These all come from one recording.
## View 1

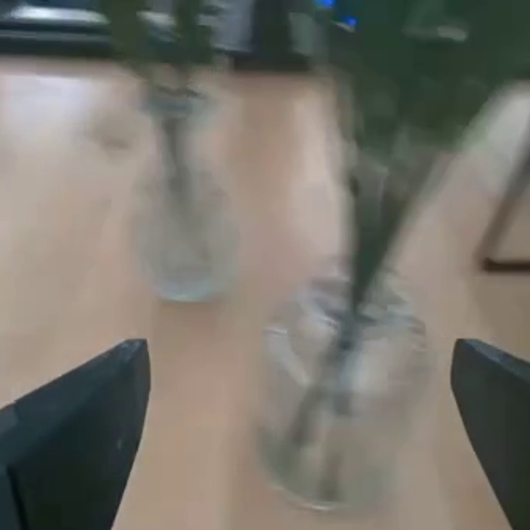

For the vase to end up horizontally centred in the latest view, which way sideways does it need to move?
Right.
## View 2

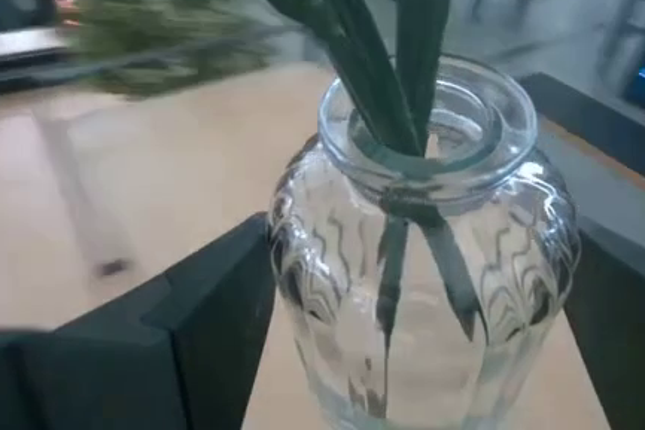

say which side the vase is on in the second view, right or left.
Right.
